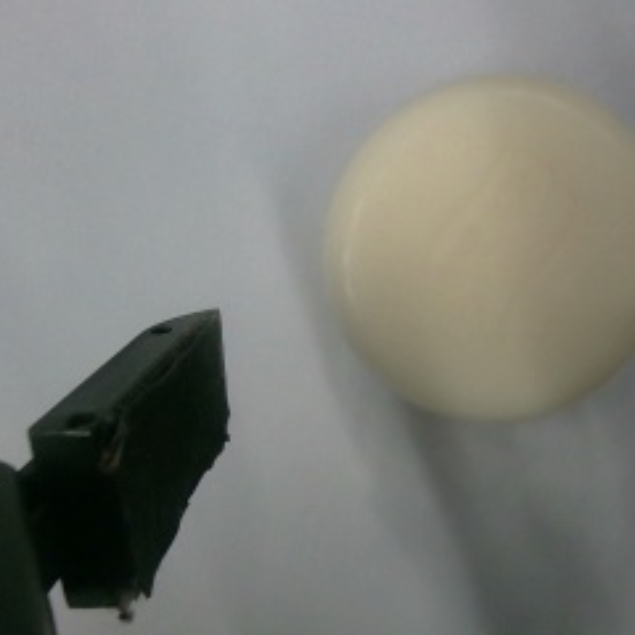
I'm about to grab the soap. How wide is it?
I'd say 6.2 centimeters.
What's the distance to the soap from the camera position?
Somewhere near 10.3 centimeters.
